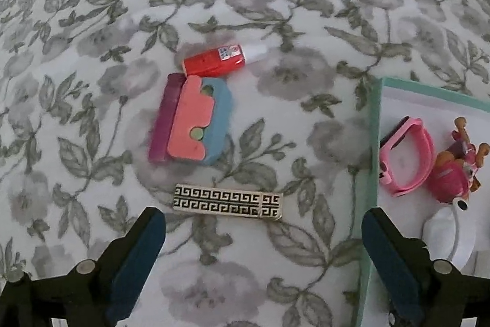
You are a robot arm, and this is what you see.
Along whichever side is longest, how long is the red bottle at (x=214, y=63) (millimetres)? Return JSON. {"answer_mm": 77}
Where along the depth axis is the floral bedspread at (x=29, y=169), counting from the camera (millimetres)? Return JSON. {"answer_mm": 211}
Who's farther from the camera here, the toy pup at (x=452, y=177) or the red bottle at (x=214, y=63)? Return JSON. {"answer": "red bottle"}
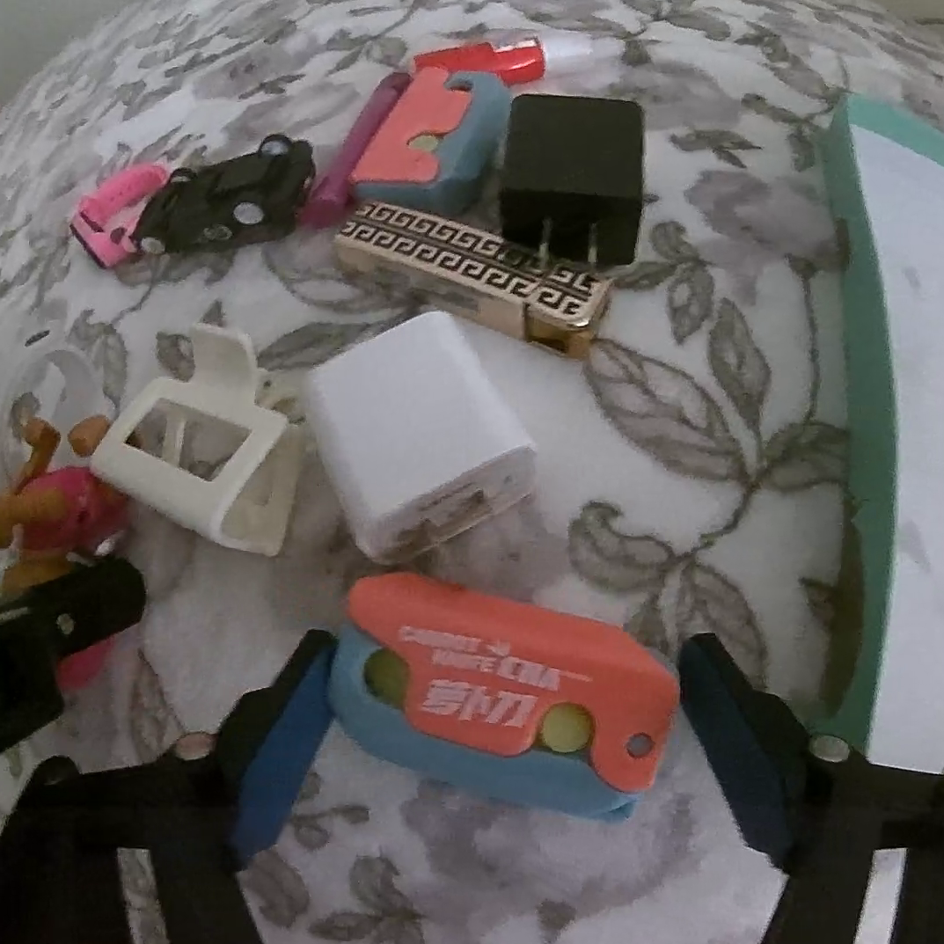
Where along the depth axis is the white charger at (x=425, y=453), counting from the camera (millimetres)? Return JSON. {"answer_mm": 108}
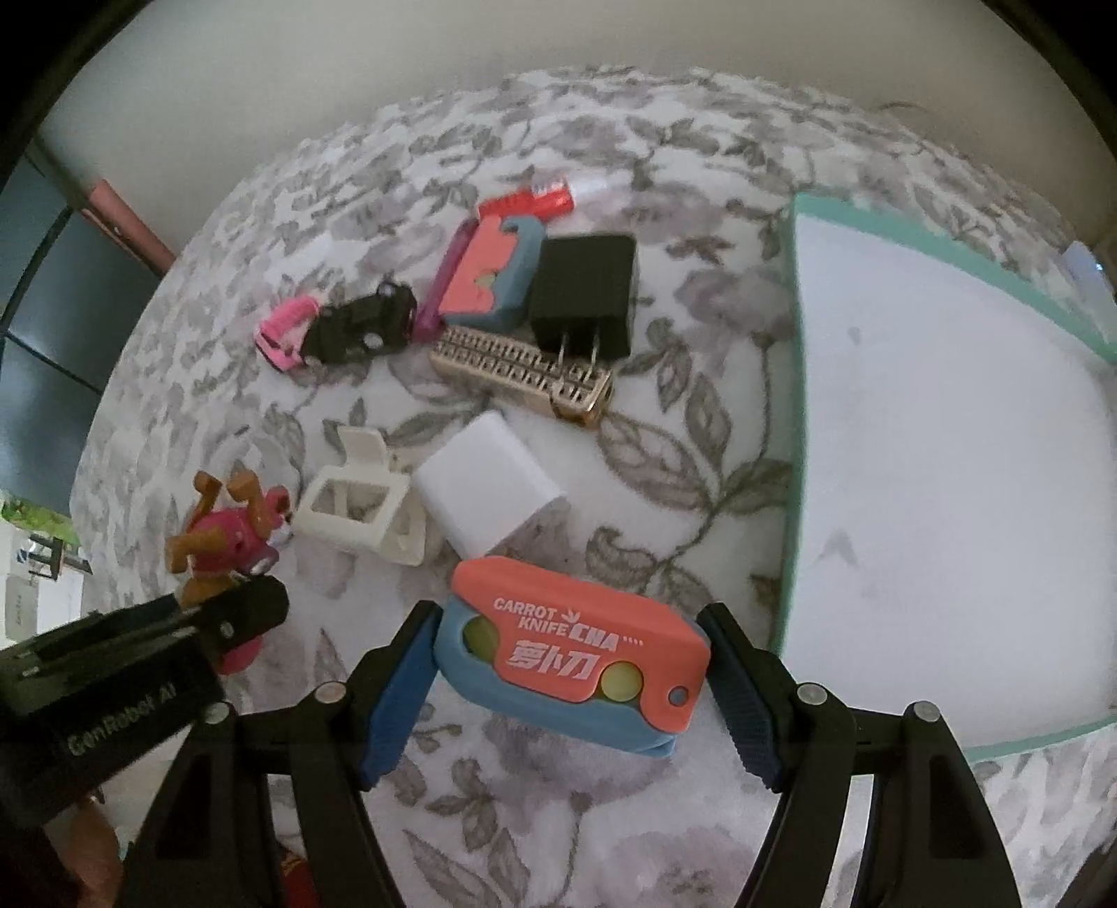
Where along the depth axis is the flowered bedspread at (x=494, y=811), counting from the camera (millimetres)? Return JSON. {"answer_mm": 132}
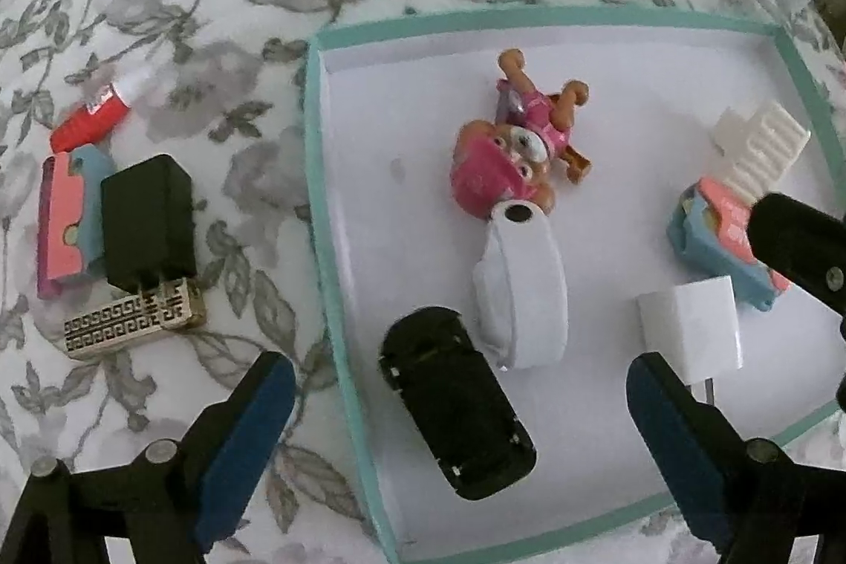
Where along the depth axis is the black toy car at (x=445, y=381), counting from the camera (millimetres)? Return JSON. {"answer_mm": 160}
